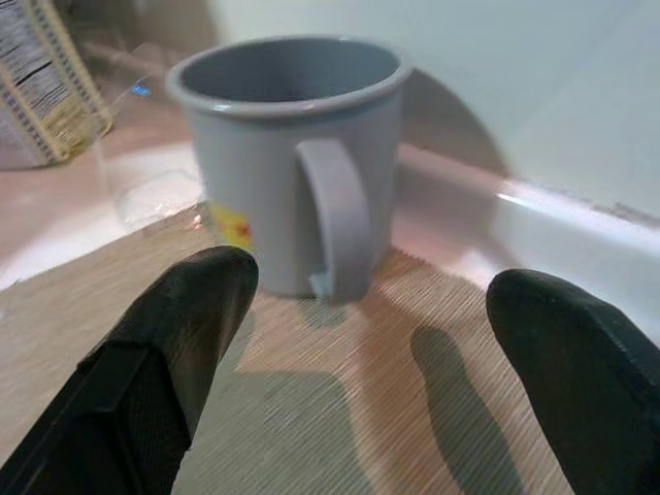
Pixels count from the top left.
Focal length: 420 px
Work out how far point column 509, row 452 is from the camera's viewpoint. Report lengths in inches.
Around 4.5 in
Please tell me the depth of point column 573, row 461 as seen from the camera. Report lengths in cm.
Around 7.4 cm
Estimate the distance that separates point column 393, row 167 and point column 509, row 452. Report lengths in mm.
Around 94 mm
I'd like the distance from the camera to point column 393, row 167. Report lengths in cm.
Around 14.8 cm
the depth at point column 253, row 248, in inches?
Around 5.5 in
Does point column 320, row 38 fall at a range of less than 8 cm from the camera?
No
